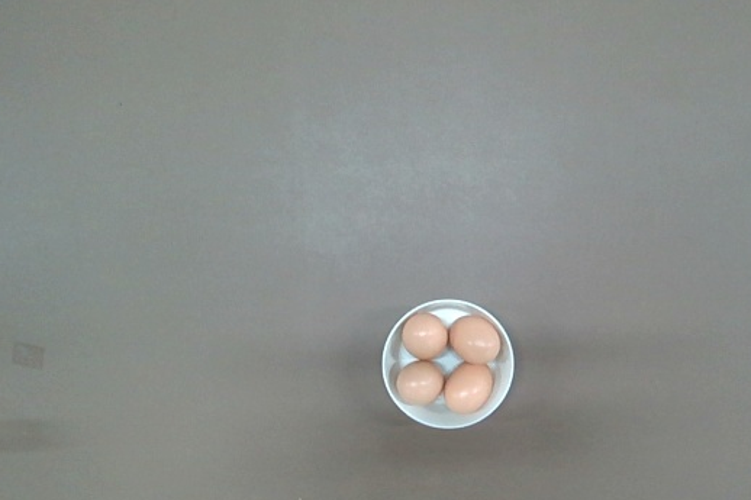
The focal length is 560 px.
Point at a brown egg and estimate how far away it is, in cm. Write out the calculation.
Pixel: (467, 387)
Edges: (469, 364), (469, 412)
Size in the image = 412 - 364 = 48 px
Real size ≈ 4.4 cm
Depth = focal length × real size / size in the image = 560 × 4.4 / 48 = 51.3 cm
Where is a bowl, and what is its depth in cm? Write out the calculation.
Pixel: (435, 416)
Edges: (383, 363), (513, 363)
Size in the image = 513 - 383 = 130 px
Real size ≈ 12.1 cm
Depth = focal length × real size / size in the image = 560 × 12.1 / 130 = 52.1 cm
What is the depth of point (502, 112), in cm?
52.8
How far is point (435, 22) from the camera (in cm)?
51.7
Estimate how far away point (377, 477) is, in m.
0.573
